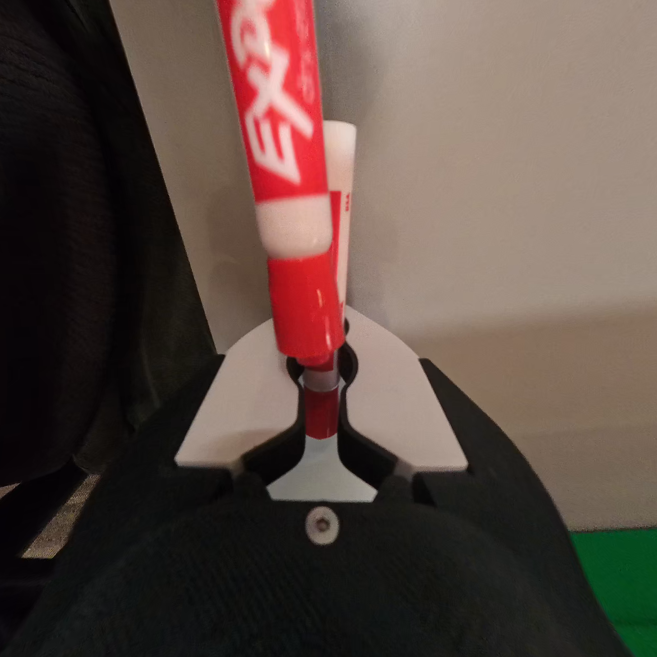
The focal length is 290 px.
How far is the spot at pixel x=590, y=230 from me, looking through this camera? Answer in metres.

Its depth is about 0.144 m.

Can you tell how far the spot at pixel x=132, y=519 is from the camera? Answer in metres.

Looks like 0.054 m.

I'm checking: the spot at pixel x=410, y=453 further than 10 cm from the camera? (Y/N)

N.

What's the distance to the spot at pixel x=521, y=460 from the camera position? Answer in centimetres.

It's 6.7 cm away.

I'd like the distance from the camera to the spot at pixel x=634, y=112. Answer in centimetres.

Close to 13.1 cm.

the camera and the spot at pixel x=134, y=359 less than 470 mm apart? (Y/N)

Y.

